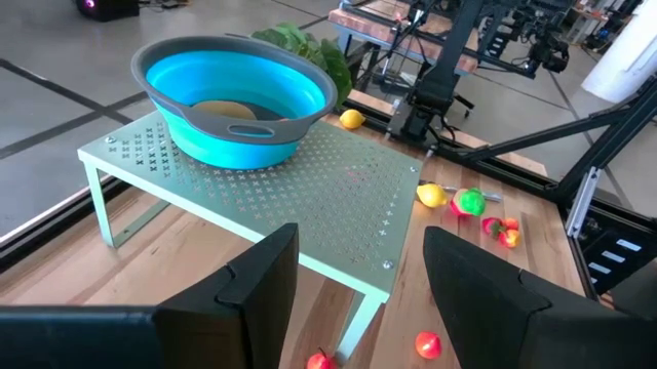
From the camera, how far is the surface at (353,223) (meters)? 0.33 m.
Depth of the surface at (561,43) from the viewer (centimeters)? 142 cm.
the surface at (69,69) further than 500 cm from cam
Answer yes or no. No.
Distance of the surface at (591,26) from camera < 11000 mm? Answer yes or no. Yes.
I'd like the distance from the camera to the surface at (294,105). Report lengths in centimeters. 41 cm.
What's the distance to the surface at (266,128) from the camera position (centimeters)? 27 cm.
